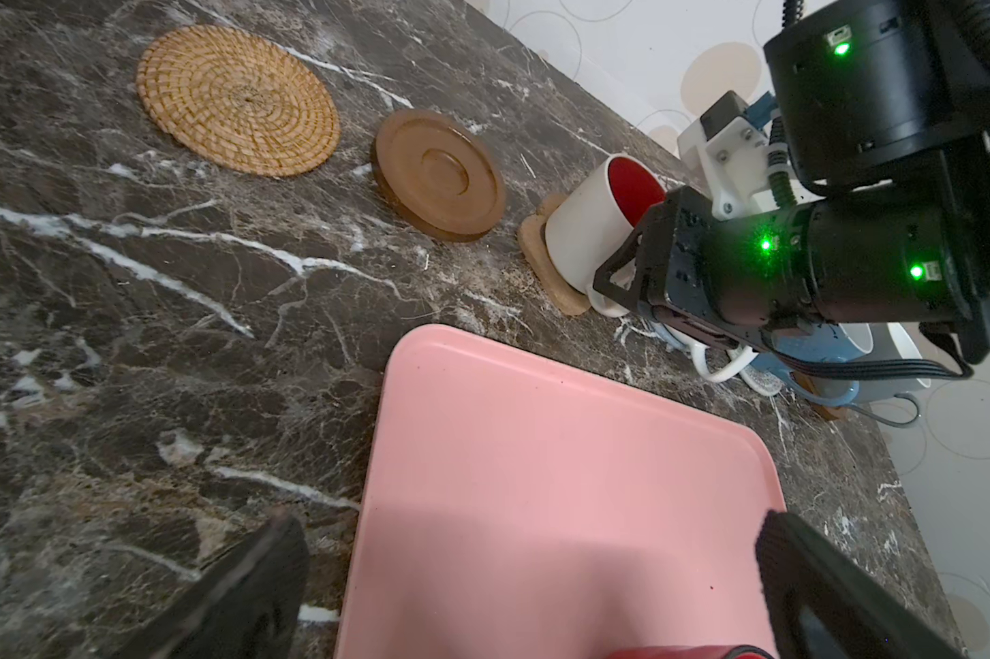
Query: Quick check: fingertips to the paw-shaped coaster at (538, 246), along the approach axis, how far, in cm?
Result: About 29.4 cm
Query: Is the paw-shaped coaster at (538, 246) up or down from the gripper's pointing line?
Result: Down
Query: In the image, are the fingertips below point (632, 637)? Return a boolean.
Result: False
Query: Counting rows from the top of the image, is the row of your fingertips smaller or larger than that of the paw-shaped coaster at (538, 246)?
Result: Larger
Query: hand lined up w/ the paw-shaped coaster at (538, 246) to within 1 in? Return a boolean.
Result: False
